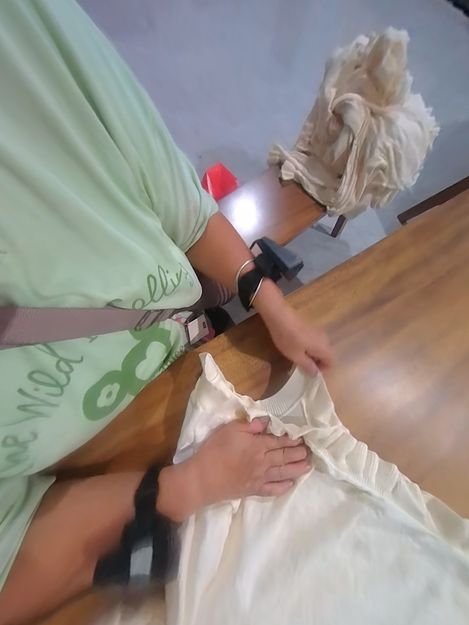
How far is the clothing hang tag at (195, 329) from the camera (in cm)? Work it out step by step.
Endpoints: (187, 336), (207, 324)
True span ≈ 4.4 cm
Span in pixels = √((207 − 187)² + (336 − 324)²) = 23 px
Focal length ≈ 200 px
Depth = focal length × true span ÷ span in pixels = 200 × 4.4 ÷ 23 = 38.3 cm
